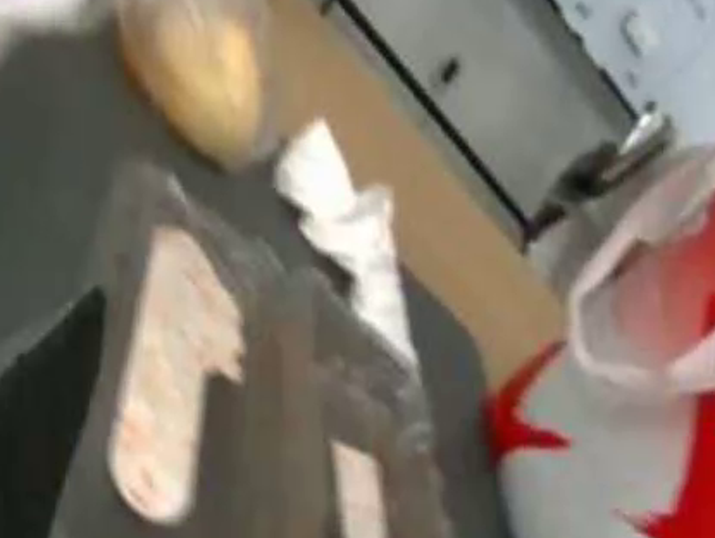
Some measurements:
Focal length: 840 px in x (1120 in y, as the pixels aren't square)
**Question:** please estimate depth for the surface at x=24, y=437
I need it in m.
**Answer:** 0.098 metres

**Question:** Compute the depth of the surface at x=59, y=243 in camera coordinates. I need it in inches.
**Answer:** 14.3 inches

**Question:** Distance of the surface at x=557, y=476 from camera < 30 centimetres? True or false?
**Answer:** false

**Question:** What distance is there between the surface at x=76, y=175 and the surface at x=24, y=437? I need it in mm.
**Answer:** 317 millimetres

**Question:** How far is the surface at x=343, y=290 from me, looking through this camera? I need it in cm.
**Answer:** 56.0 centimetres

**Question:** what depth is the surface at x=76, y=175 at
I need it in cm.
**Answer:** 39.7 centimetres

